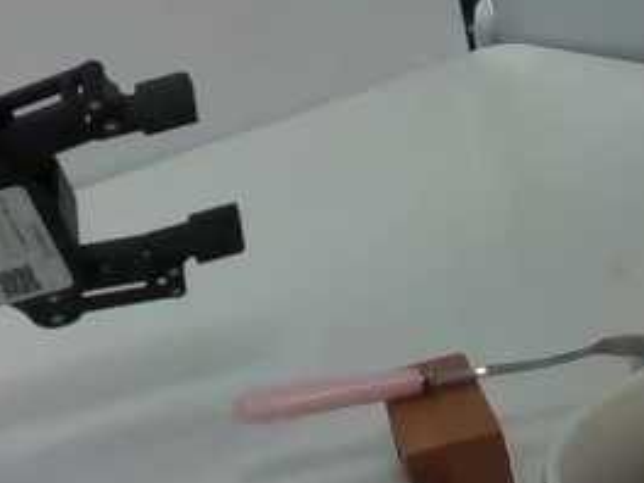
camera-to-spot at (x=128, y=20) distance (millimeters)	875
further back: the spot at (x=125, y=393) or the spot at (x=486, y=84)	spot at (x=486, y=84)
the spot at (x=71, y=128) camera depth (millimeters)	477
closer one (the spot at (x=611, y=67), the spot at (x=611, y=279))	spot at (x=611, y=279)
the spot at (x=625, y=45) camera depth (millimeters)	888
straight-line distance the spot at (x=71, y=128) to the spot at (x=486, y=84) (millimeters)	470
